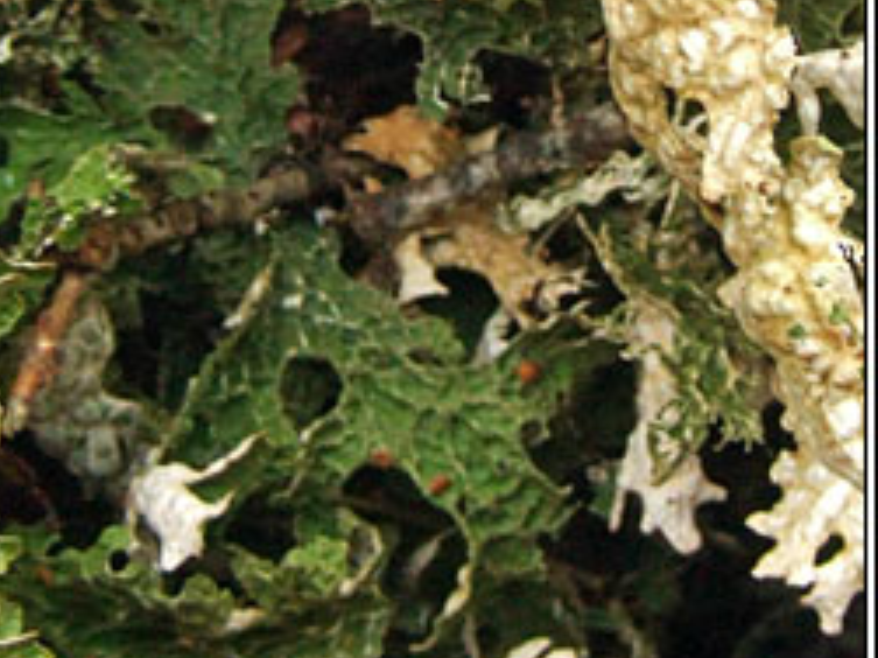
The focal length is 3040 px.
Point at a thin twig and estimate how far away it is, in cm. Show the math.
Position in the image: (323, 183)
Opposite edges: (64, 274), (624, 127)
Apparent size = sqrt((624 - 64)^2 + (274 - 127)^2) = 579 px
Actual size ≈ 6.1 cm
Depth = focal length * actual size / apparent size = 3040 * 6.1 / 579 = 32.0 cm
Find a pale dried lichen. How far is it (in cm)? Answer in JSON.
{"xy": [722, 117], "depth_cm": 27.8}
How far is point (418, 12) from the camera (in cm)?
31.4
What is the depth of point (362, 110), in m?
0.334
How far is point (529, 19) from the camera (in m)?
0.313
